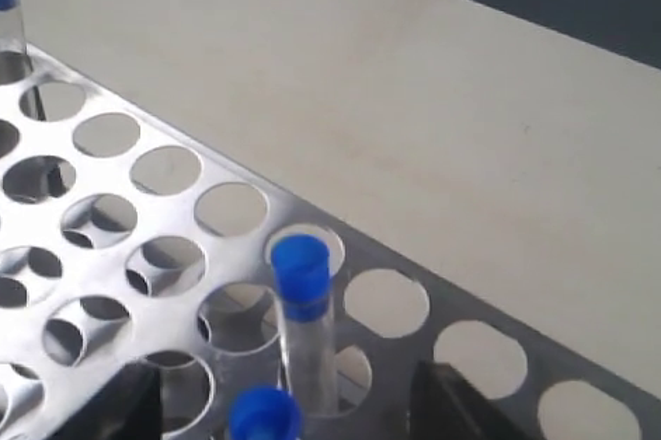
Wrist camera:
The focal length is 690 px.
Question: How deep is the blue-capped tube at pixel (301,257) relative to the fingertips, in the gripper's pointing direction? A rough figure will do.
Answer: Close to 1 inch.

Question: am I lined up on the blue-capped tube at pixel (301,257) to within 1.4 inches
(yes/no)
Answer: yes

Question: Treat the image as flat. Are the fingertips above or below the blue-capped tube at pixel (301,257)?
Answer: The fingertips appear below the blue-capped tube at pixel (301,257) in the image.

